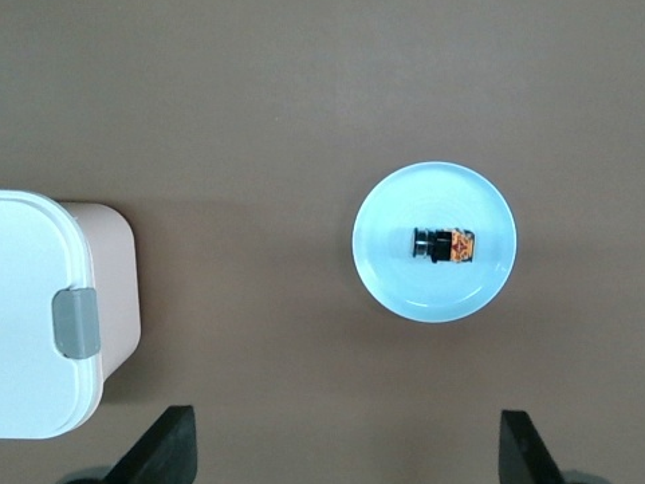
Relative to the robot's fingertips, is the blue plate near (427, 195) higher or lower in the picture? The blue plate near (427, 195) is higher in the picture.
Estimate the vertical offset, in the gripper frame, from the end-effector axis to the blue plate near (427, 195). Move the gripper 2.1 inches up.
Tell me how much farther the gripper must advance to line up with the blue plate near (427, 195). Looks like 17.1 inches.
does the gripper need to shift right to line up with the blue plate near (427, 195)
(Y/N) Y.
